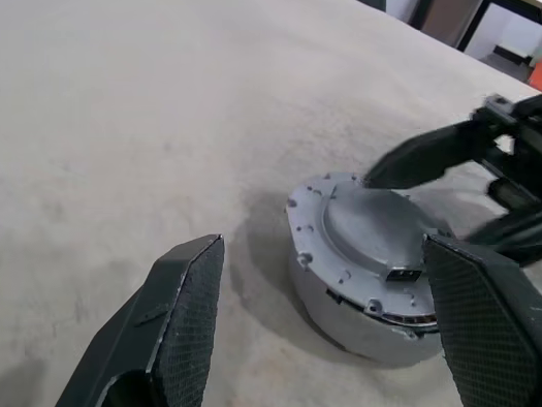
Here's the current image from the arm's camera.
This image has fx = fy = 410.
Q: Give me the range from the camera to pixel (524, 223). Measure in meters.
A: Roughly 0.150 m.
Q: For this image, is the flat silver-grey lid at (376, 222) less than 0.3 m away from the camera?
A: yes
